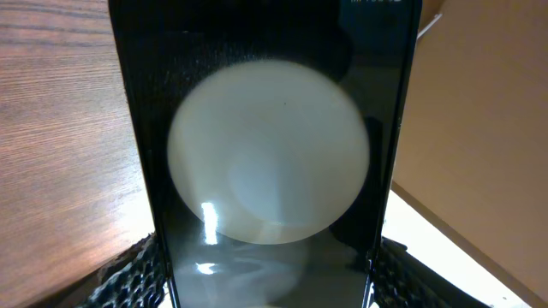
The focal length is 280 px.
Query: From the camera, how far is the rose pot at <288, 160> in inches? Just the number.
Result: No rose pot in view.
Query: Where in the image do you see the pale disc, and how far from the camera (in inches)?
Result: <267, 152>, 3.1 inches
